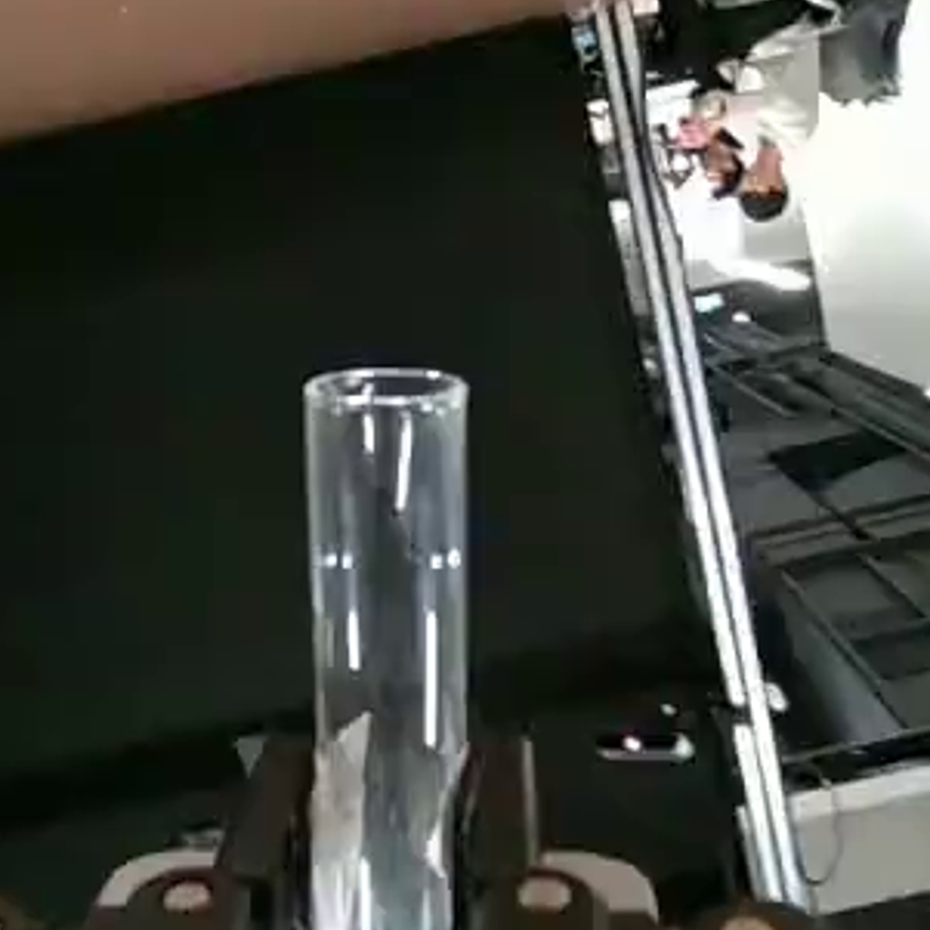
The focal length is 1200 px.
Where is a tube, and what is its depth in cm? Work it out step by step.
Location: (387, 427)
Opposite edges: (319, 753), (461, 753)
Apparent size = 461 - 319 = 142 px
Physical size ≈ 1.7 cm
Distance from the camera = focal length · physical size / apparent size = 1200 · 1.7 / 142 = 14.4 cm
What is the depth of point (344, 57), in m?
1.303
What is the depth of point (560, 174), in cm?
137.2
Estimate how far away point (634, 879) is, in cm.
12.4
